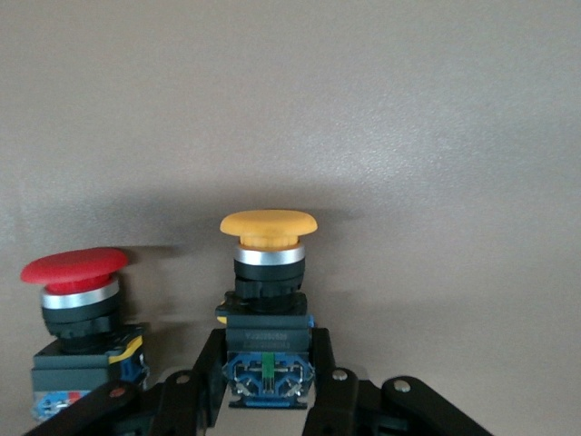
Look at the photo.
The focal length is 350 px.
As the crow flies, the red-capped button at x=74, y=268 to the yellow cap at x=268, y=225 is 3.1 inches.
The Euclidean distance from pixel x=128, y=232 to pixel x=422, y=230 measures 5.4 inches.
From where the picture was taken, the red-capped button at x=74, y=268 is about 5.5 inches away.
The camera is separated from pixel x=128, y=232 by 6.5 inches.
